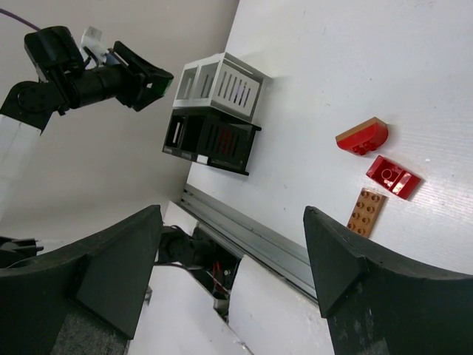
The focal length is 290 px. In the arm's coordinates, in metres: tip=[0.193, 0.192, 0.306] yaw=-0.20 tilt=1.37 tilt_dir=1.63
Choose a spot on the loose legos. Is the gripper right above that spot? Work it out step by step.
Loose legos: at (367, 211)
Spot straight below the gripper: (447, 252)
Error right in the picture ~ -0.077 m
Error up in the picture ~ 0.059 m
Picture right, in the arm's axes = (cos(yaw), sin(yaw)) = (cos(-0.20), sin(-0.20)) = (0.980, -0.199)
Picture up, in the arm's axes = (-sin(yaw), cos(yaw)) = (0.199, 0.980)
Move = error right * picture right + error up * picture up = -0.077 * (0.980, -0.199) + 0.059 * (0.199, 0.980) = (-0.064, 0.073) m
Target = tip + move = (0.193, 0.192) + (-0.064, 0.073) = (0.129, 0.265) m
Distance to move = sqrt((-0.064)**2 + 0.073**2) = 0.097 m
Lined up (within 0.02 m)? 0.097 >= 0.02, so no
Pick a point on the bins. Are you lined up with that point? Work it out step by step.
Bins: at (218, 85)
Spot straight below the gripper: (447, 252)
Error right in the picture ~ -0.270 m
Error up in the picture ~ 0.325 m
Picture right, in the arm's axes = (cos(yaw), sin(yaw)) = (cos(-0.20), sin(-0.20)) = (0.980, -0.199)
Picture up, in the arm's axes = (-sin(yaw), cos(yaw)) = (0.199, 0.980)
Move = error right * picture right + error up * picture up = -0.270 * (0.980, -0.199) + 0.325 * (0.199, 0.980) = (-0.200, 0.372) m
Target = tip + move = (0.193, 0.192) + (-0.200, 0.372) = (-0.007, 0.564) m
Distance to move = sqrt((-0.200)**2 + 0.372**2) = 0.422 m
Lined up (within 0.02 m)? 0.422 >= 0.02, so no
